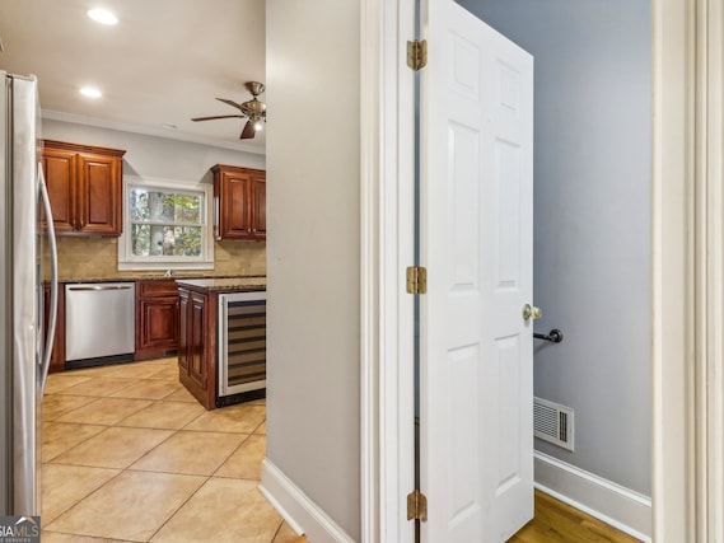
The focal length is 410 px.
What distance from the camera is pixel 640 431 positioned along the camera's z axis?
5.45 feet

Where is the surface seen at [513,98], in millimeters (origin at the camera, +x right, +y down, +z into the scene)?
(625, -713, 1677)

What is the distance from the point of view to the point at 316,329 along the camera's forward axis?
5.34 ft

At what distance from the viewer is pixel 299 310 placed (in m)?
1.73

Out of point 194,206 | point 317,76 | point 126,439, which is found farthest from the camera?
point 194,206

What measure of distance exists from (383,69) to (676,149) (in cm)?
92

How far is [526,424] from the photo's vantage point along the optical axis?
5.69 feet

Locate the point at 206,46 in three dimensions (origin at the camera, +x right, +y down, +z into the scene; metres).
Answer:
(-1.18, -1.71, 3.11)

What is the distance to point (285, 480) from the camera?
1840 millimetres

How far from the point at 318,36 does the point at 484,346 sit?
1363mm

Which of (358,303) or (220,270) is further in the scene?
(220,270)

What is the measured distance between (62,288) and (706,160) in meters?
5.05

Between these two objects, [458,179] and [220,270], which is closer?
[458,179]

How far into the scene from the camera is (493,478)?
1560 millimetres

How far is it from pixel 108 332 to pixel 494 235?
4452 mm

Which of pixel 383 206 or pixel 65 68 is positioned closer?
pixel 383 206

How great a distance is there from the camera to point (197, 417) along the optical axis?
118 inches

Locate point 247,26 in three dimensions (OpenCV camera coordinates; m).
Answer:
(-0.79, -1.70, 2.84)

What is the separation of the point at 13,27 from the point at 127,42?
70 centimetres

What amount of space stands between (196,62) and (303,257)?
2612mm

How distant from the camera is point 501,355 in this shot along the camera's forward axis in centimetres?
163

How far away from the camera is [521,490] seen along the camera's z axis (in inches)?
66.5

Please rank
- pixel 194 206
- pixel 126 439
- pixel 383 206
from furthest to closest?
pixel 194 206, pixel 126 439, pixel 383 206
